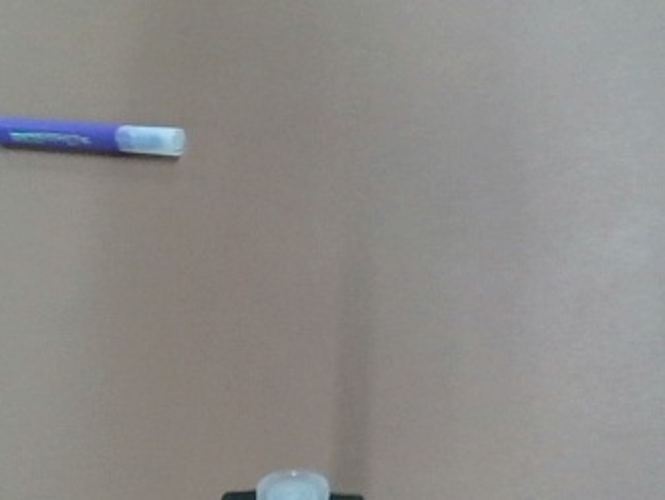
(1) Going by depth from the camera, is the spot at x=254, y=478 the nearer one relative to the spot at x=85, y=188?
A. Yes
B. No
Solution: A
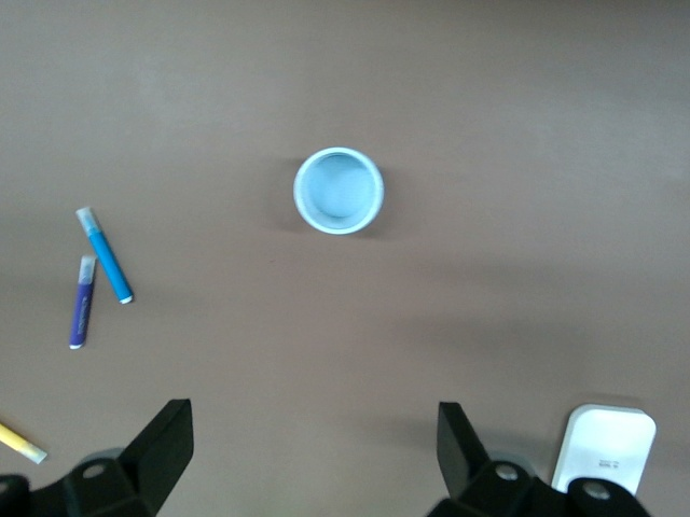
(2) Going by depth from the camera, is the spot at x=290, y=111 the nearer one relative to the spot at x=359, y=452?
A. No
B. Yes
Solution: B
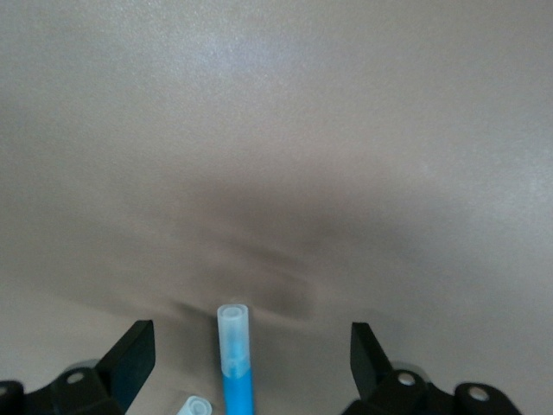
(3) Going by depth from the camera, is the spot at x=414, y=69 the nearer one relative to the spot at x=223, y=329?
A. Yes
B. No
Solution: A
